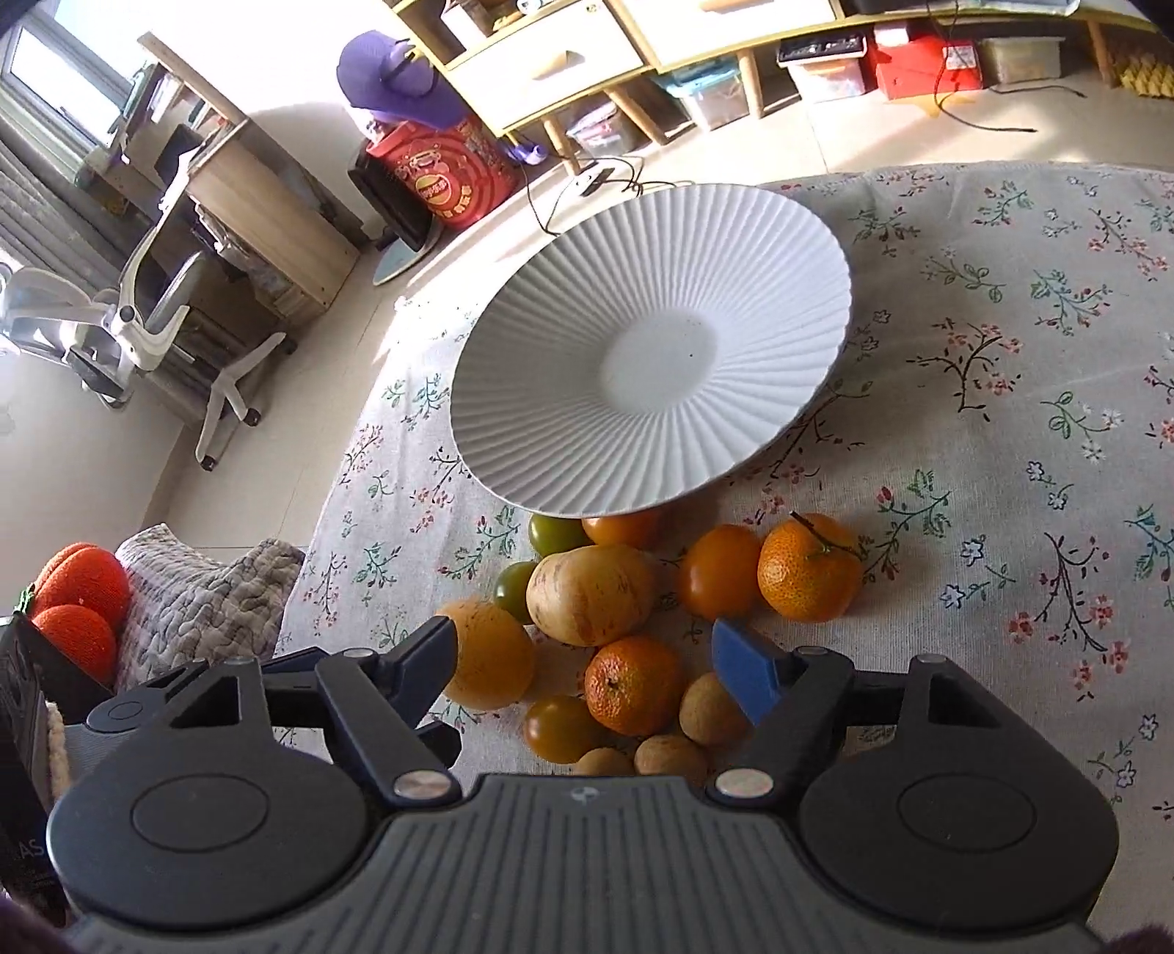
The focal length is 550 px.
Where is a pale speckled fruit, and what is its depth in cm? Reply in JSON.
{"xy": [591, 595], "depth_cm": 18.9}
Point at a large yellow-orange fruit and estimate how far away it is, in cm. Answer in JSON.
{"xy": [487, 652], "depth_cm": 20.6}
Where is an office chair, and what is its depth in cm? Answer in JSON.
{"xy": [150, 321], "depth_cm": 119.1}
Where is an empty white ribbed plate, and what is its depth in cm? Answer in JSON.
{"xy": [652, 352], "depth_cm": 27.7}
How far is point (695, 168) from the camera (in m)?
0.899
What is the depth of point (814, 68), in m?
0.734
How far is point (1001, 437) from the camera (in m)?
0.165
